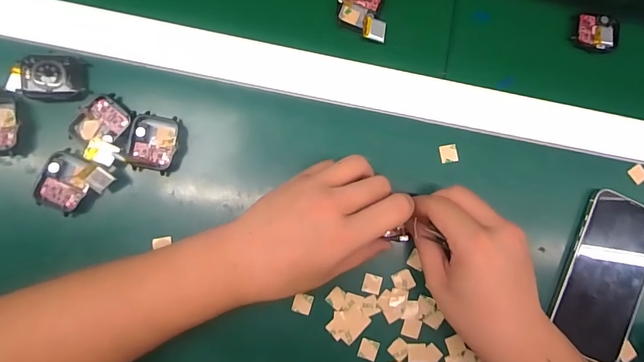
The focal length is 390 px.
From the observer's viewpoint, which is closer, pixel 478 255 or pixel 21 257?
pixel 478 255

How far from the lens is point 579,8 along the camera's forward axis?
2.749ft

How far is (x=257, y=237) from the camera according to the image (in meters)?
0.28

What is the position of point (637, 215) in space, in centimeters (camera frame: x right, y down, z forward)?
(28.8, 3.1, 33.0)

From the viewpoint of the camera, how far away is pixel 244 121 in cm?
68.9

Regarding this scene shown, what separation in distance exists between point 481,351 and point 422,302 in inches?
2.88

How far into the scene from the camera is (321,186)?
0.902 feet

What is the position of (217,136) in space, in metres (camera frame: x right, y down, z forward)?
(-0.170, -0.073, 0.668)

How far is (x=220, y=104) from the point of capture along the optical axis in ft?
2.15

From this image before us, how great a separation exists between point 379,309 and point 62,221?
266 mm

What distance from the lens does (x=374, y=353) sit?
33.2cm

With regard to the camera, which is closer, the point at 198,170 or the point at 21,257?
the point at 21,257

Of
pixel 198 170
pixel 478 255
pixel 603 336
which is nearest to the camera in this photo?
pixel 478 255

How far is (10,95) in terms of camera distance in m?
0.34

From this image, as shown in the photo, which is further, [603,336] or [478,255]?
[603,336]

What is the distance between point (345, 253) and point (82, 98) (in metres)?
0.25

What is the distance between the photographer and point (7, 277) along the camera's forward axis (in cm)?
34.0

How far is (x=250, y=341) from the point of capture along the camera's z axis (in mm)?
332

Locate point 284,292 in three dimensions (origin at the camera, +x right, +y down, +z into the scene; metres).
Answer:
(-0.025, 0.079, 0.283)

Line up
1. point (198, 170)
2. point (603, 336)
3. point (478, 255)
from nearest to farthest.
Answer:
1. point (478, 255)
2. point (603, 336)
3. point (198, 170)

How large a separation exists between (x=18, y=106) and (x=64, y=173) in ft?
0.21

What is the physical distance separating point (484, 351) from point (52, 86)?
392 millimetres

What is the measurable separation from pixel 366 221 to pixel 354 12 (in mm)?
201
